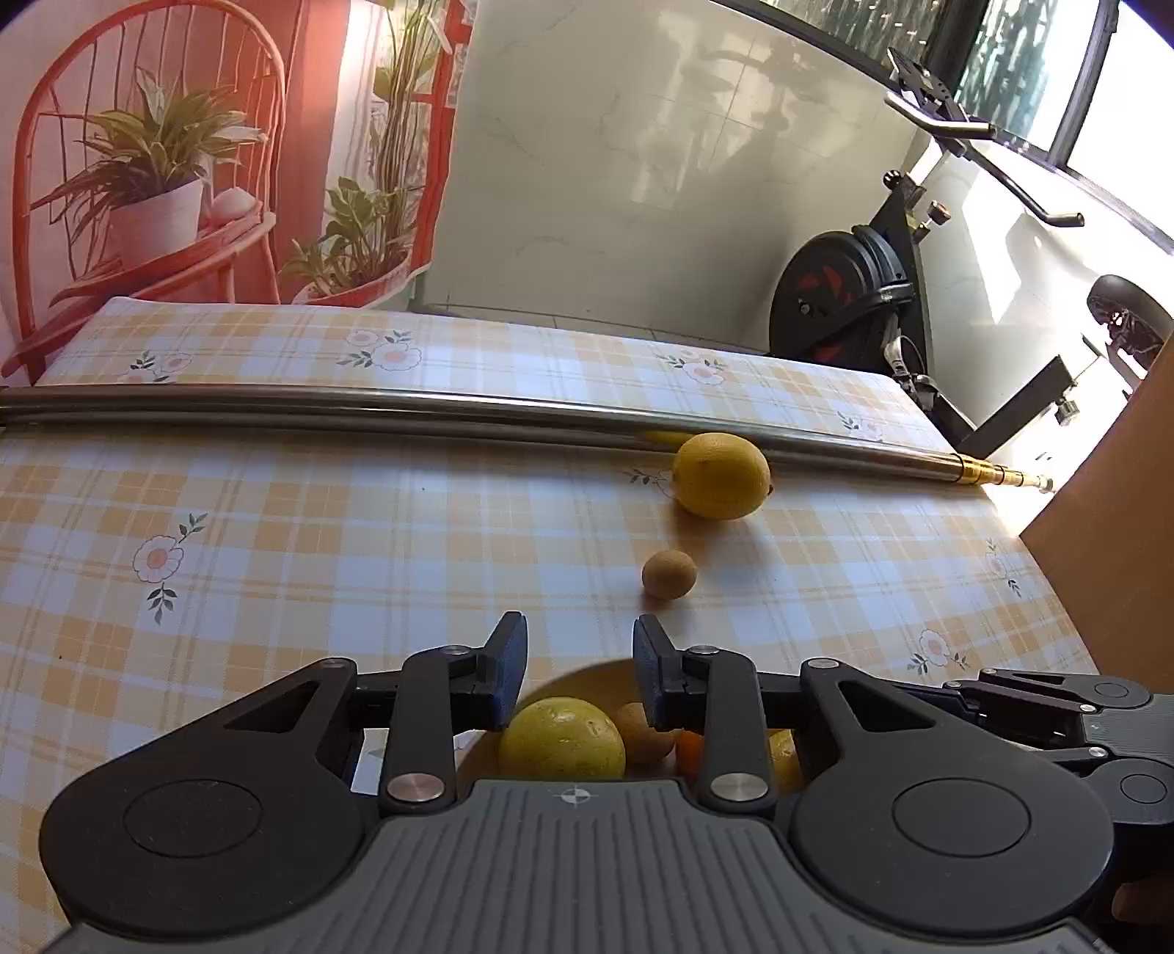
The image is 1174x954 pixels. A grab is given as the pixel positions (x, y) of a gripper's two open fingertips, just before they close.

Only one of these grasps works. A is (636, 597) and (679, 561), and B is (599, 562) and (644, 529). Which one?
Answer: A

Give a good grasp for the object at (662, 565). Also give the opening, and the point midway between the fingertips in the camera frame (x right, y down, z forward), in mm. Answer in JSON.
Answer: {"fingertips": [[657, 542], [666, 627]], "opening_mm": 57, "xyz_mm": [47, 46, 292]}

